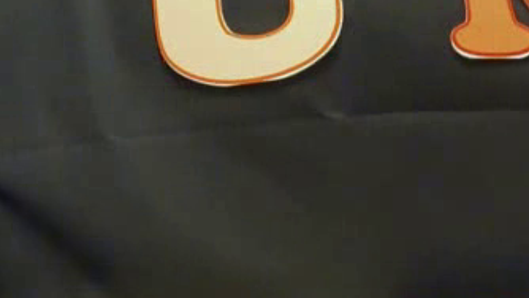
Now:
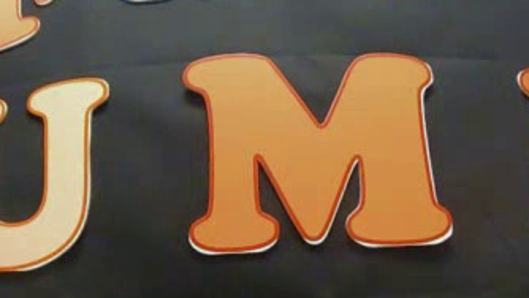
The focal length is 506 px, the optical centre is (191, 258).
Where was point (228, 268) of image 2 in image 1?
[489, 75]
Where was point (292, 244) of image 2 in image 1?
out of view
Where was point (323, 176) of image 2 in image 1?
out of view
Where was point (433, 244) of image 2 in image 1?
out of view
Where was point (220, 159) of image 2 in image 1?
out of view
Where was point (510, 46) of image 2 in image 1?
out of view
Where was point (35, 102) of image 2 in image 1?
out of view
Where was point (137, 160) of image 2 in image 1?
out of view
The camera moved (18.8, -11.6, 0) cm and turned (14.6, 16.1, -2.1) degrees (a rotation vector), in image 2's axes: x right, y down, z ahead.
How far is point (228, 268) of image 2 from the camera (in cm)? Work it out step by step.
Same point in image 1: (489, 75)
Lens distortion: too large to triangulate
Depth ≈ 70.2 cm
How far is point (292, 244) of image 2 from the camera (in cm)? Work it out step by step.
Same point in image 1: out of view, so can't triangulate
Depth ≈ 69.1 cm
